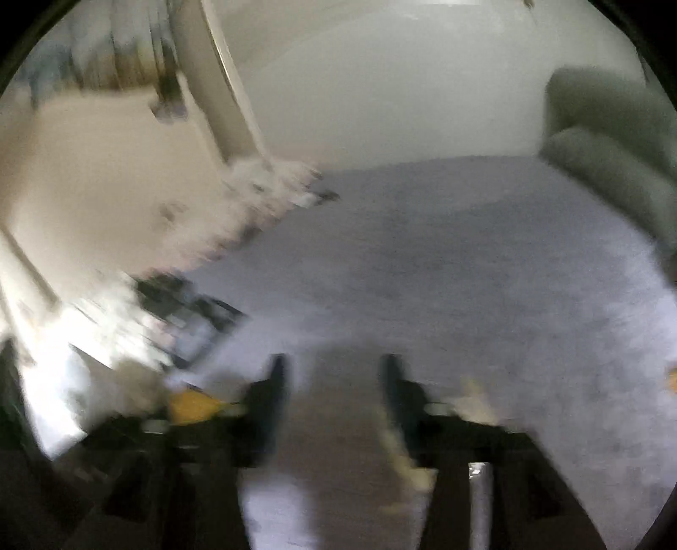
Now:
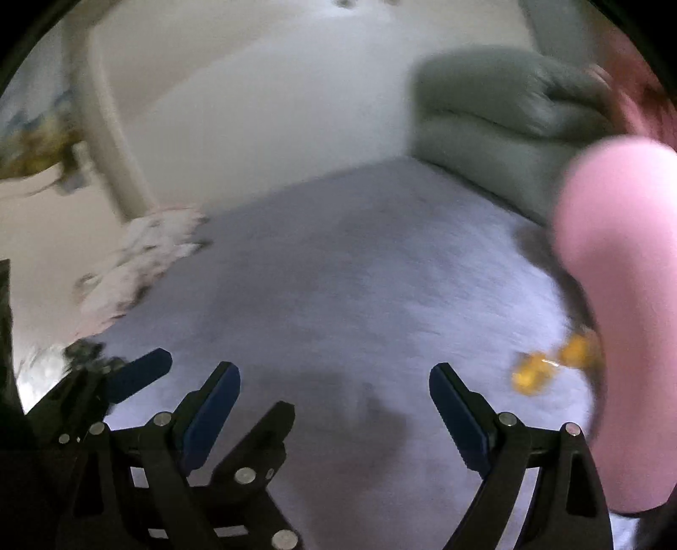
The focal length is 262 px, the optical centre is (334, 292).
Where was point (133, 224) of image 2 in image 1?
[239, 163]
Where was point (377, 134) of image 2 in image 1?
[509, 128]
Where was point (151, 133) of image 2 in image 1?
[269, 78]
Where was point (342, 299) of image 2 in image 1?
[530, 277]
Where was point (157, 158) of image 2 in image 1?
[273, 103]
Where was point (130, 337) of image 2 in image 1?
[233, 277]
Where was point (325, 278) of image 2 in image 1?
[504, 253]
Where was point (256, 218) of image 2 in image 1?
[390, 182]
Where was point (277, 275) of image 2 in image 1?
[445, 239]
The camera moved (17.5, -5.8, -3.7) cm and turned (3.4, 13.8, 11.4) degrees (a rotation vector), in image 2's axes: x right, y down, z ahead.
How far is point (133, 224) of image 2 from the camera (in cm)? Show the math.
Match in image 1: (239, 163)
Lens distortion: too large to triangulate
Depth by eye ≈ 83.2 cm
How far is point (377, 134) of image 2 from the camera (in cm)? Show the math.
Match in image 1: (509, 128)
Lens distortion: too large to triangulate
Depth by eye ≈ 84.2 cm
